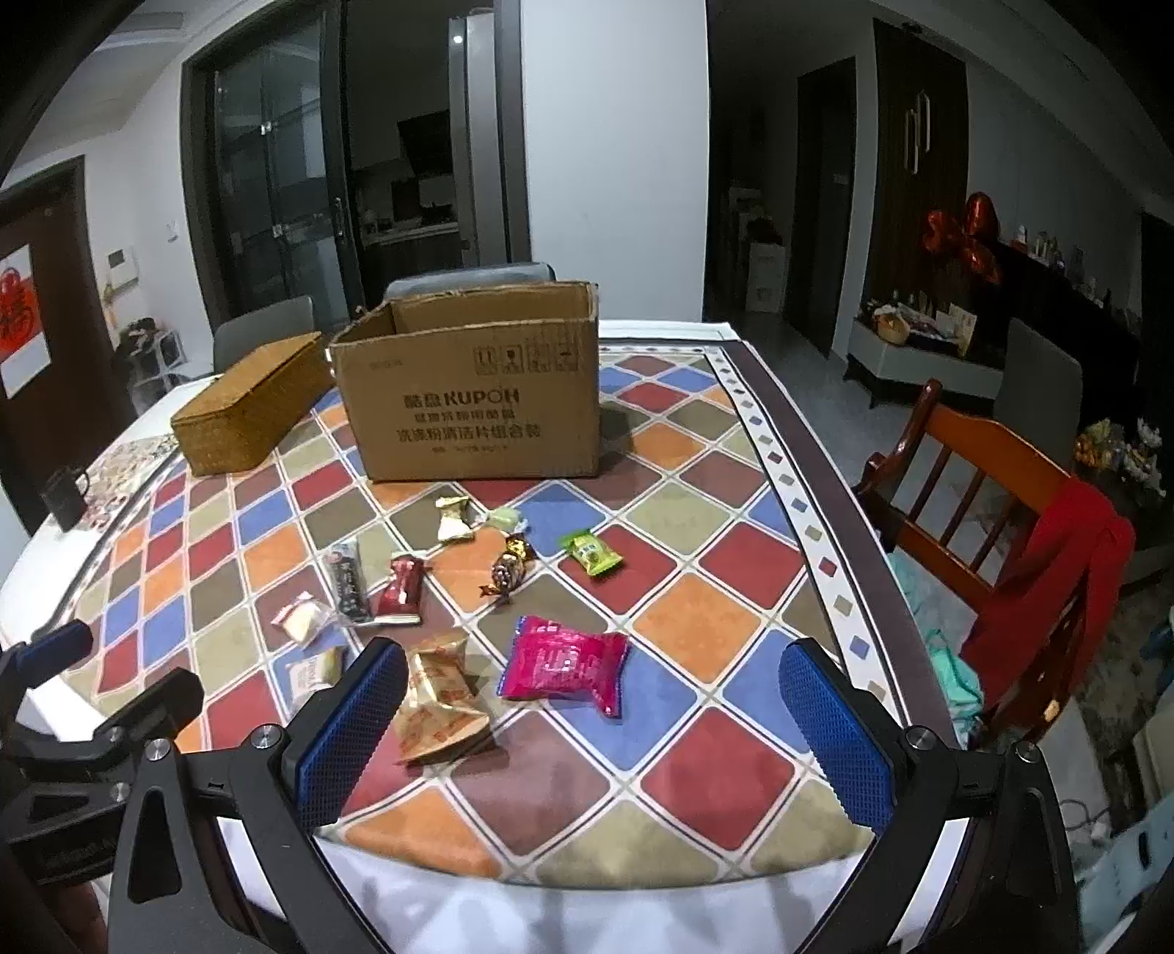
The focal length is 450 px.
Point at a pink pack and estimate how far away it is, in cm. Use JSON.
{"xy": [566, 665], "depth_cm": 24.2}
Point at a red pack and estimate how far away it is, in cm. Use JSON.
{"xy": [400, 588], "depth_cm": 29.8}
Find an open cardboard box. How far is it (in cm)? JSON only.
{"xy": [478, 412], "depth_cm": 36.8}
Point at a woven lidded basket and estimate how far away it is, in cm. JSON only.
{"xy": [250, 404], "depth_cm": 44.1}
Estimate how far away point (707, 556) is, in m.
0.339
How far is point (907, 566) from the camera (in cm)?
124.4
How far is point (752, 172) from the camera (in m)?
2.980
